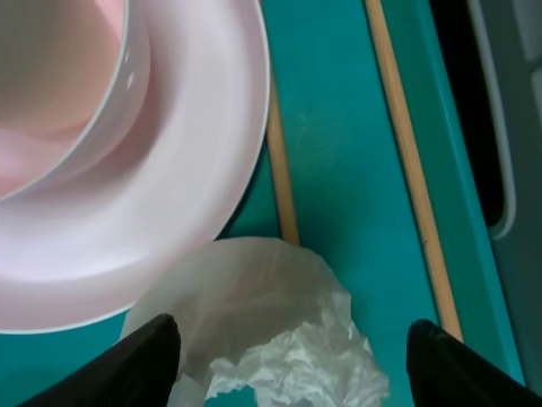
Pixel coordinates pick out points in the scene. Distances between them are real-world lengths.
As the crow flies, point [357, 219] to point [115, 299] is 9.9 centimeters.
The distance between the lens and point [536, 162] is 10.5 centimeters.
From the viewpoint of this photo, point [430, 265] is 14.9 centimeters away.
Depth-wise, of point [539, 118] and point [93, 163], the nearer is point [539, 118].
